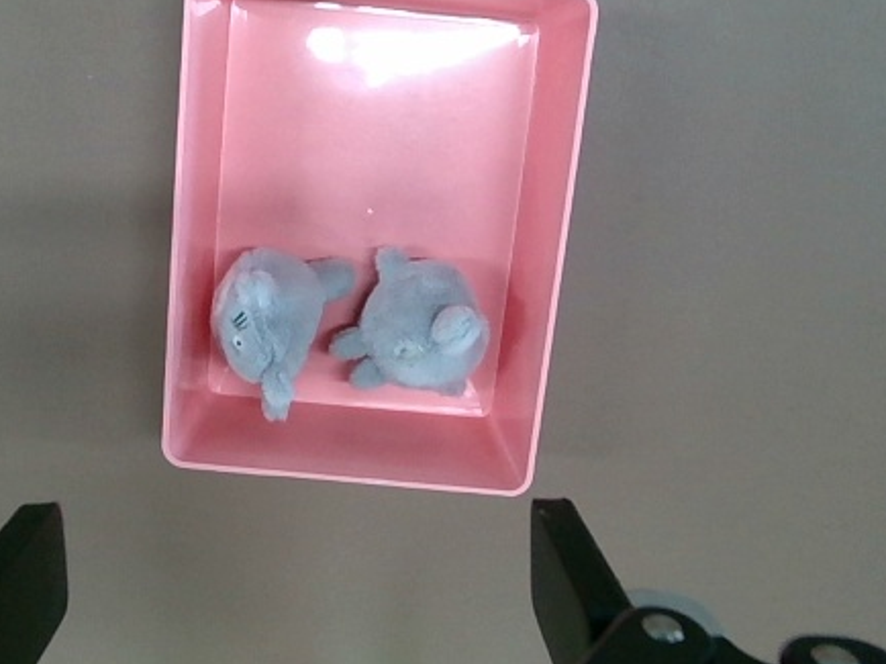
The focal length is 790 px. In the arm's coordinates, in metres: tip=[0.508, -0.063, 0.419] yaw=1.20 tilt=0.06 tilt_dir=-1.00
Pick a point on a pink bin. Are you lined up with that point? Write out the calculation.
Pink bin: pixel (366, 111)
Where the gripper would land: (350, 211)
Offset right in the picture ≈ 0.011 m
Offset up in the picture ≈ 0.073 m
Picture right, in the arm's axes = (cos(yaw), sin(yaw)) = (cos(1.20), sin(1.20)) = (0.362, 0.932)
Picture up, in the arm's axes = (-sin(yaw), cos(yaw)) = (-0.932, 0.362)
Move = offset right * picture right + offset up * picture up = 0.011 * (0.362, 0.932) + 0.073 * (-0.932, 0.362) = (-0.064, 0.037) m
Goal = tip + move = (0.508, -0.063) + (-0.064, 0.037) = (0.444, -0.026) m
Distance to move = sqrt((-0.064)^2 + 0.037^2) = 0.074 m
Lined up (within 0.02 m)? 0.074 >= 0.02, so no
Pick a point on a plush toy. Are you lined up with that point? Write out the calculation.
Plush toy: pixel (270, 299)
Where the gripper would land: (350, 211)
Offset right in the picture ≈ -0.052 m
Offset up in the picture ≈ -0.047 m
Picture right, in the arm's axes = (cos(yaw), sin(yaw)) = (cos(1.20), sin(1.20)) = (0.362, 0.932)
Picture up, in the arm's axes = (-sin(yaw), cos(yaw)) = (-0.932, 0.362)
Move = offset right * picture right + offset up * picture up = -0.052 * (0.362, 0.932) + (-0.047) * (-0.932, 0.362) = (0.025, -0.065) m
Goal = tip + move = (0.508, -0.063) + (0.025, -0.065) = (0.533, -0.128) m
Distance to move = sqrt(0.025^2 + (-0.065)^2) = 0.070 m
Lined up (within 0.02 m)? 0.070 >= 0.02, so no
